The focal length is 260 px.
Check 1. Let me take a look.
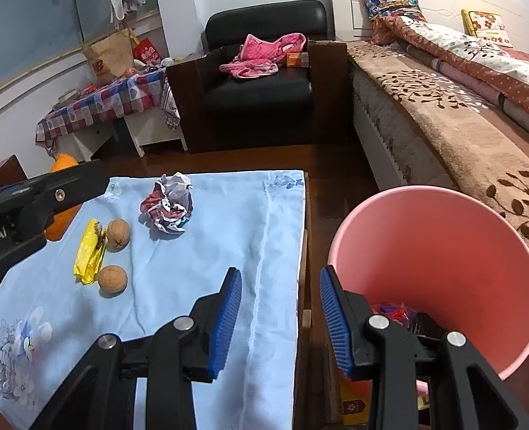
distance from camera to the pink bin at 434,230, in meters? roughly 0.266 m
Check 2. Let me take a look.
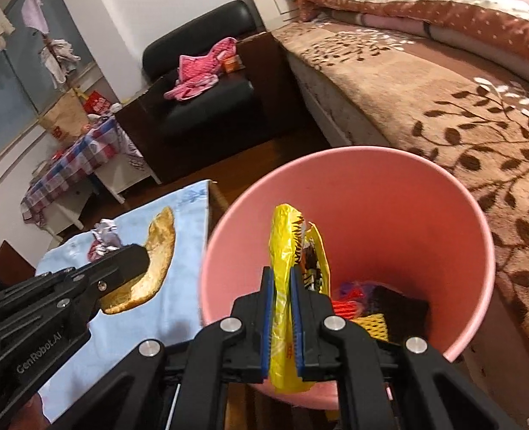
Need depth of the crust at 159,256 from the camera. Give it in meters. roughly 0.143 m
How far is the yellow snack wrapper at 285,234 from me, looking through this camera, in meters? roughly 0.131 m
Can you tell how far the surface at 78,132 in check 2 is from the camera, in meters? roughly 1.481 m
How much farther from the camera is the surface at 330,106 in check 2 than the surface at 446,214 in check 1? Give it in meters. 0.413 m
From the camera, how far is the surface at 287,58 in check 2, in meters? roughly 1.052 m
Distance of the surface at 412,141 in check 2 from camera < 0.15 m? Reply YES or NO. NO
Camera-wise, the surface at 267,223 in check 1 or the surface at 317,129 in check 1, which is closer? the surface at 267,223 in check 1
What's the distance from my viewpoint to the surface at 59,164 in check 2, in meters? roughly 1.307 m
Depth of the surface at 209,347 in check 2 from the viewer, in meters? roughly 0.069 m
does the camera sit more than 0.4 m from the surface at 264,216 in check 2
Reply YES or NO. NO
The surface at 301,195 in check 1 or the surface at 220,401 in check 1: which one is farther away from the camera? the surface at 301,195 in check 1
